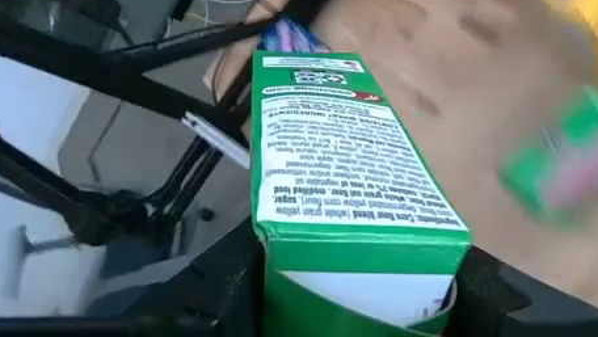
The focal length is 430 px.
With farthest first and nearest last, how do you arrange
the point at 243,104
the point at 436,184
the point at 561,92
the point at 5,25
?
the point at 243,104, the point at 5,25, the point at 561,92, the point at 436,184

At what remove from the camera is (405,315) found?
0.077m

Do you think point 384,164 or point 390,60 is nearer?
point 384,164

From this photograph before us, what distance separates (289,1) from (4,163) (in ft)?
1.705

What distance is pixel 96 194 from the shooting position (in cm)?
72.7

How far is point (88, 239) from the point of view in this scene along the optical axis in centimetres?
70.5

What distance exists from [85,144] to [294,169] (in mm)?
3522

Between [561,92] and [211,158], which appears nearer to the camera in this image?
[561,92]

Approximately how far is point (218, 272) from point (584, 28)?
308 millimetres

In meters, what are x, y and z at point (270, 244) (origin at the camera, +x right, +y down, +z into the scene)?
(-0.005, 0.013, 0.073)

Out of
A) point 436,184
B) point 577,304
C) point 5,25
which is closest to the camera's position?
point 577,304

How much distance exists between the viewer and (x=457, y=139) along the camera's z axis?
433 millimetres

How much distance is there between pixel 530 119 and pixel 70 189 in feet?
2.228

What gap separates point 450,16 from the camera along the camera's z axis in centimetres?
51.8

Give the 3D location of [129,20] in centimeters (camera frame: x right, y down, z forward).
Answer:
(-41.3, -36.1, 101.8)

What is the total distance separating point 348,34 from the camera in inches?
24.52

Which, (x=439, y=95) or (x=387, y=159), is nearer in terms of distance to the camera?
(x=387, y=159)

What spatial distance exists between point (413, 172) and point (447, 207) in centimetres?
1.2

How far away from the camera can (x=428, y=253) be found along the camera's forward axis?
0.074 m

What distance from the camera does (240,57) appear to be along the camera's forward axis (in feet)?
2.542

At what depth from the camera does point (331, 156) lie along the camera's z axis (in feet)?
0.308

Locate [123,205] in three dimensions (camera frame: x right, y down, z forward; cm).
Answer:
(-30.5, 6.4, 74.2)

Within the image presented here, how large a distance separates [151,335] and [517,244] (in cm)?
39.6
